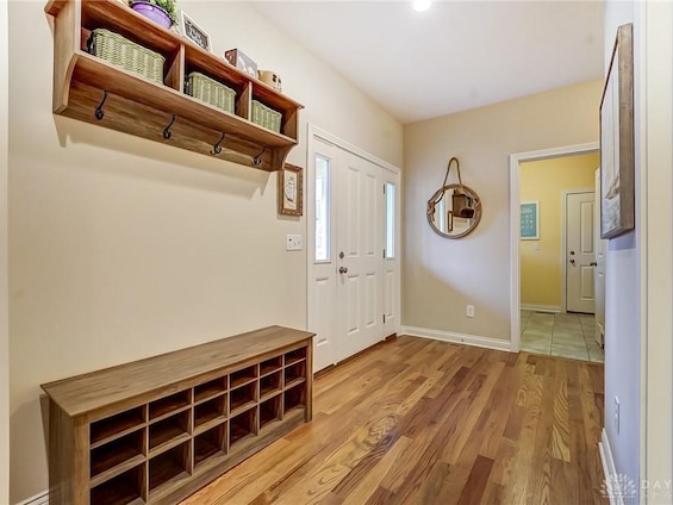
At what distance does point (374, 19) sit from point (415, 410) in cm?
261

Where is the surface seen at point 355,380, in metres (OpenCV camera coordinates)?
(0.16, 1.02, 2.57)

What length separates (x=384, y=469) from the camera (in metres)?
1.52

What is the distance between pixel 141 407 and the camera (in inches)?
52.4

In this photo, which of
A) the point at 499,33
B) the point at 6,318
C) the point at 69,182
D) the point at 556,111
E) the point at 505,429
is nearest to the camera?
the point at 6,318

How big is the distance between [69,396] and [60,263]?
0.51 meters

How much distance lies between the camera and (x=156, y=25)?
4.39 feet

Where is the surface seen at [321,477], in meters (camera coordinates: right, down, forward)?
(-0.07, 1.03, 1.49)

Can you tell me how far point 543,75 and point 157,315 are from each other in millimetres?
3494

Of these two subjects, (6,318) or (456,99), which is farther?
(456,99)

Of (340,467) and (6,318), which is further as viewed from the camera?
(340,467)

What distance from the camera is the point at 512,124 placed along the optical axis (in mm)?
3240

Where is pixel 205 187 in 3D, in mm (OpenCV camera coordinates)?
(-728, -364, 1852)

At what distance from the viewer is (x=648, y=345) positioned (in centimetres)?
86

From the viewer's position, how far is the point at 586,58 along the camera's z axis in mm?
2495

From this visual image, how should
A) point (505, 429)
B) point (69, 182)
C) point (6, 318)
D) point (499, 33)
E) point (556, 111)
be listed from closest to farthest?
1. point (6, 318)
2. point (69, 182)
3. point (505, 429)
4. point (499, 33)
5. point (556, 111)

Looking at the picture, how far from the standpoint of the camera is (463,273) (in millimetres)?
3542

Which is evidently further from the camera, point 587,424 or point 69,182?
point 587,424

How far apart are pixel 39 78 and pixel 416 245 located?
11.2 feet

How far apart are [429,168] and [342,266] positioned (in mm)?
1737

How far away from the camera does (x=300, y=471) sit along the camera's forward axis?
5.02 feet

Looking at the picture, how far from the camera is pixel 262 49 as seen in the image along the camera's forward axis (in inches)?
85.7

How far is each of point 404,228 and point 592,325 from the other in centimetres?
297
